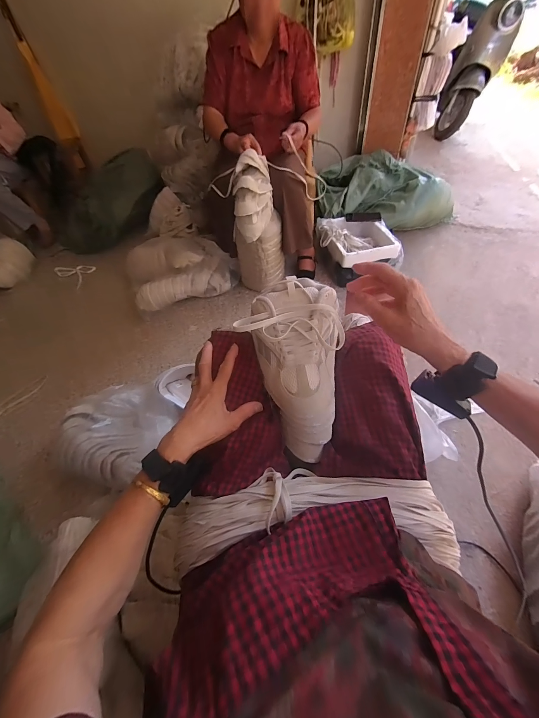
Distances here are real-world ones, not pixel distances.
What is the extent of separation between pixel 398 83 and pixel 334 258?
3.348ft

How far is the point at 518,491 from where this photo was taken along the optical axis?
73.1 cm

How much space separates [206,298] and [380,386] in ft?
3.440

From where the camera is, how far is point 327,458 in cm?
39.8

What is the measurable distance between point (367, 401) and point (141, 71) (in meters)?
2.847

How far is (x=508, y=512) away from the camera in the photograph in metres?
0.718

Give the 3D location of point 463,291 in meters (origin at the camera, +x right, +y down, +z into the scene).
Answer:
(0.898, -0.311, 1.268)

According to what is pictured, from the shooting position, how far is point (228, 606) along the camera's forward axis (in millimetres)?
233

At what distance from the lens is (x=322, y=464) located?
399mm

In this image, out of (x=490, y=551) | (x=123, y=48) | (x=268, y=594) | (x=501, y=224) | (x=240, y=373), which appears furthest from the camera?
(x=123, y=48)

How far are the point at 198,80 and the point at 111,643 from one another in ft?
6.585

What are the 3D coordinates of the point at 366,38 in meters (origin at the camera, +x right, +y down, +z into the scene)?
(0.445, -1.472, 1.257)

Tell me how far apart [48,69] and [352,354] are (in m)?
2.808

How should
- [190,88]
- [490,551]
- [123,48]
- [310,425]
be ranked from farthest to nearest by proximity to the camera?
1. [123,48]
2. [190,88]
3. [490,551]
4. [310,425]

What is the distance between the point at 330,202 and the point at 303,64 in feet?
1.704

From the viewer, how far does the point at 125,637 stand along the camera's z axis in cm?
45.7

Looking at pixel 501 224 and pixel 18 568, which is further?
pixel 501 224

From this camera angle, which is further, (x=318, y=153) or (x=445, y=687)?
(x=318, y=153)

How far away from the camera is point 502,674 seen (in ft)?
0.634

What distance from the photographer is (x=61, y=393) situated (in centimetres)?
101.4

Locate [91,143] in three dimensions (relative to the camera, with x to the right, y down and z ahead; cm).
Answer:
(-119.8, -145.4, 184.4)

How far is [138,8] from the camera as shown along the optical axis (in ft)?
5.671

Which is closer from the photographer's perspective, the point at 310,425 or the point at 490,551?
the point at 310,425
